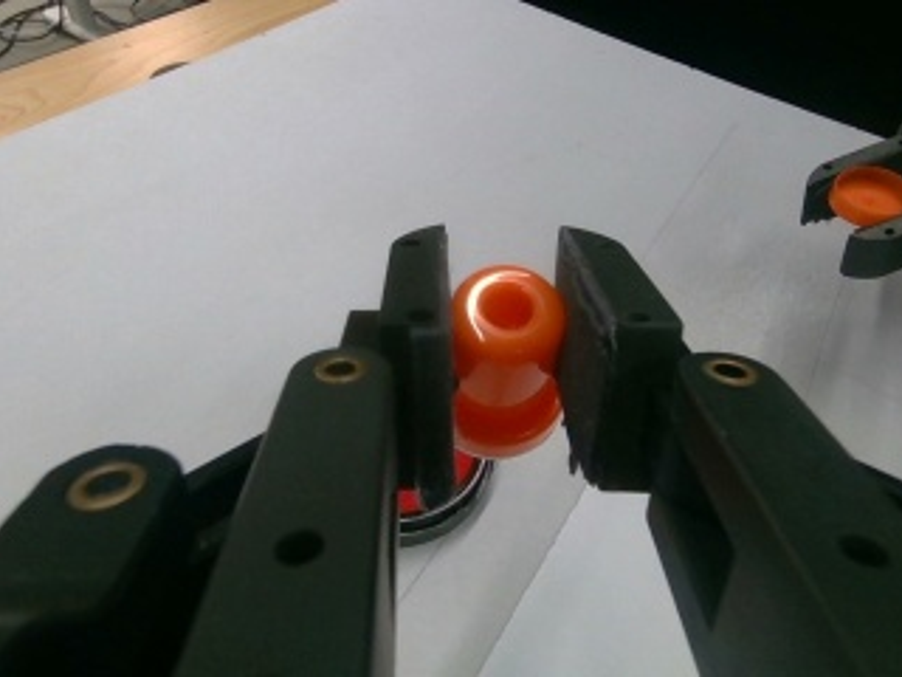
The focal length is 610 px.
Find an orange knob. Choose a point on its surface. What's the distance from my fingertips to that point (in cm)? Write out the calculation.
Where the fingertips would meet: pixel (486, 312), depth: about 10.8 cm
Orange knob: pixel (505, 303), depth: about 10.3 cm
Ahead = object depth - fingertip depth = 10.3 - 10.8 = -0.5 cm
Right of the fingertips: about 0.3 cm
Down from the fingertips: about -0.1 cm
Distance = sqrt(ahead^2 + right^2 + down^2) = sqrt((-0.5)^2 + 0.3^2 + (-0.1)^2) = 0.6 cm
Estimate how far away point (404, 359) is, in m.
0.079
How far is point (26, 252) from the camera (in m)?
0.257
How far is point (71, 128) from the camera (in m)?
0.313
